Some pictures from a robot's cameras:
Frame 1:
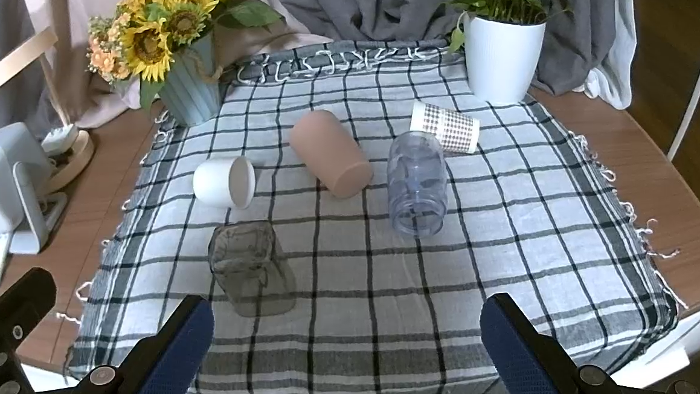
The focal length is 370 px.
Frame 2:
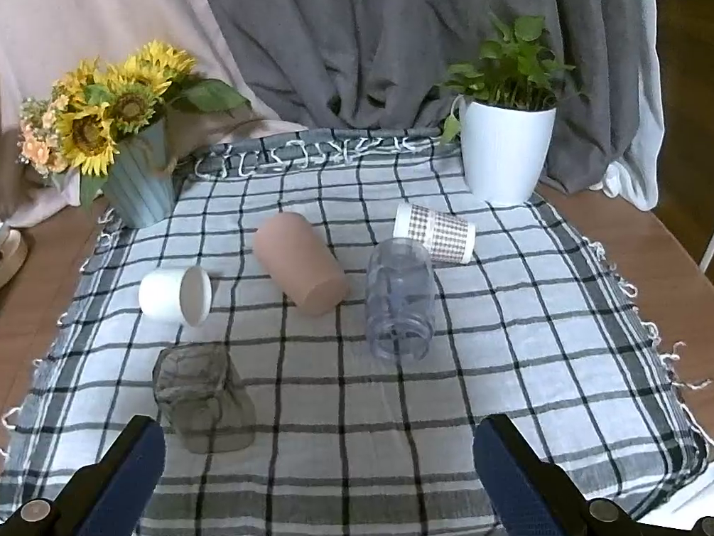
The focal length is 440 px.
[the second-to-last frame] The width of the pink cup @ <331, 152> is 0.07 metres.
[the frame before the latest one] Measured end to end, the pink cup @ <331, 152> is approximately 0.13 metres.
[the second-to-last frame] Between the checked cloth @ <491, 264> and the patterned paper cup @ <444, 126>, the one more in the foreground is the checked cloth.
